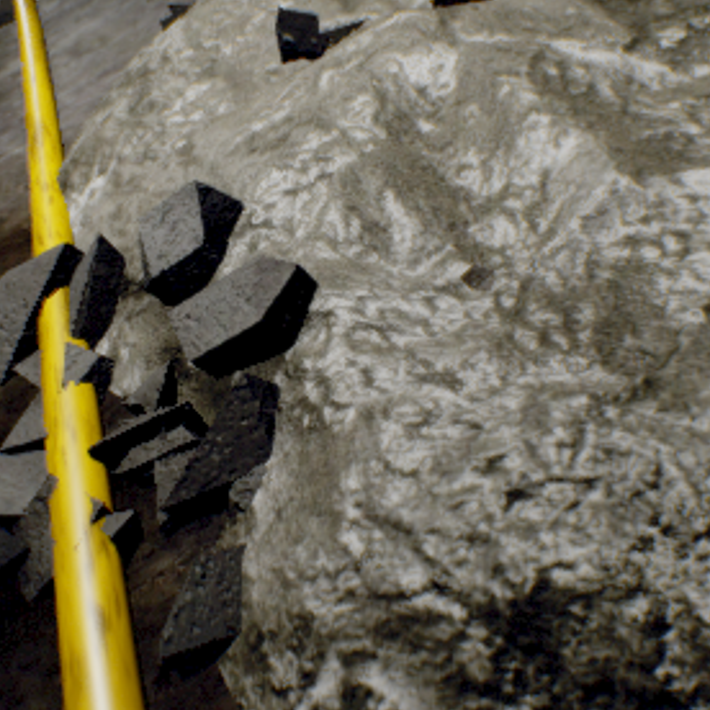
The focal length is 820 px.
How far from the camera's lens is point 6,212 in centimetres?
179

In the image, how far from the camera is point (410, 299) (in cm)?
111

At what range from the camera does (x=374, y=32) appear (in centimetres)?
138

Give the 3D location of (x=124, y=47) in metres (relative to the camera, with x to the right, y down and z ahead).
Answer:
(-0.68, -0.90, 2.31)

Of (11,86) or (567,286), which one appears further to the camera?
(11,86)

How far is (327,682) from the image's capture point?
787mm

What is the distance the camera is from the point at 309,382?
1.00 meters

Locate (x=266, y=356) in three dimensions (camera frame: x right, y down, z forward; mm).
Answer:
(-122, 0, 1079)

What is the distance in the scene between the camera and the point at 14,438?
1.12m

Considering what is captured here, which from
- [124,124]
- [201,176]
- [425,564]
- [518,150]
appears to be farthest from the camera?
[124,124]

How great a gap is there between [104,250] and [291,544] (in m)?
0.71

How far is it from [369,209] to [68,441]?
54 cm

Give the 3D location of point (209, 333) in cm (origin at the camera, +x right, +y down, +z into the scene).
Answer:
(-20, -3, 107)

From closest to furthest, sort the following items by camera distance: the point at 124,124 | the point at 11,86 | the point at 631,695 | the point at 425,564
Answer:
the point at 631,695 < the point at 425,564 < the point at 124,124 < the point at 11,86

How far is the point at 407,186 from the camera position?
1.23 m

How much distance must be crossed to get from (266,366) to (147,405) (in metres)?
0.18

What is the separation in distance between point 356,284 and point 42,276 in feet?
1.94

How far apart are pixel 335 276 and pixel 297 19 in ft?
2.03

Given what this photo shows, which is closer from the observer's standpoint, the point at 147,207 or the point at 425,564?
the point at 425,564

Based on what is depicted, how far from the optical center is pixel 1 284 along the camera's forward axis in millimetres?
1399

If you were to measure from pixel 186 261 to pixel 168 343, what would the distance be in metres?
0.13

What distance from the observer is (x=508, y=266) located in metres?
1.15

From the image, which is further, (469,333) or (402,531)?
(469,333)
